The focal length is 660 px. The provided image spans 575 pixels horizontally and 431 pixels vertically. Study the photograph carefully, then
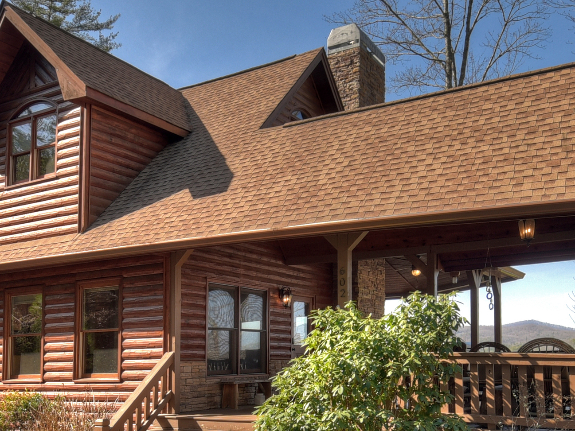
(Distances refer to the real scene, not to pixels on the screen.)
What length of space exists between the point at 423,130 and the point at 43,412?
802 centimetres

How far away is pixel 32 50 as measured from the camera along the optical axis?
14255mm

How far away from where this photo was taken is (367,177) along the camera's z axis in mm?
10167

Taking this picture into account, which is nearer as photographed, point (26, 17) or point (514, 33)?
point (26, 17)

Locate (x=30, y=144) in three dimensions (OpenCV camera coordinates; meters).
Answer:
(-5.41, -1.46, 13.80)

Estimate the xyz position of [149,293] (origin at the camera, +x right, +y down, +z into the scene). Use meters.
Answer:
(-2.39, 1.37, 11.21)

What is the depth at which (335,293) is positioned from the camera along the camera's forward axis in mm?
15439

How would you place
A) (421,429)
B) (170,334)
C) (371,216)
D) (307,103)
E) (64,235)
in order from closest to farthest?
(421,429)
(371,216)
(170,334)
(64,235)
(307,103)

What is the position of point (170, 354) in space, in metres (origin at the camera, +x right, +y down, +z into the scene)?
(-1.93, 2.30, 10.54)

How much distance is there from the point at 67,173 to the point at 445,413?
342 inches

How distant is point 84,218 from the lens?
41.1 feet

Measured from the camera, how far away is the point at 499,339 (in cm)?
1278

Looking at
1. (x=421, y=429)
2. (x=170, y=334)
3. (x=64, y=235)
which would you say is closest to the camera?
(x=421, y=429)

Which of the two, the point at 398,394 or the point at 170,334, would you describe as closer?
the point at 398,394

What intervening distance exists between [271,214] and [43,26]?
7.45 meters

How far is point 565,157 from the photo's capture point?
871 centimetres

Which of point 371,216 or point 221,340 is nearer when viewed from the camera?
point 371,216

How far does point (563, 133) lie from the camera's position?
9276mm

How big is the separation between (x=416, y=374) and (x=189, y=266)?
5.16m

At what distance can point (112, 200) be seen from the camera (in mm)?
13133

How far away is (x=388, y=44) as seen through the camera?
23.0m

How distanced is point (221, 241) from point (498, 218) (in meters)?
3.98

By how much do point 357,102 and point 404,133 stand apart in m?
5.12
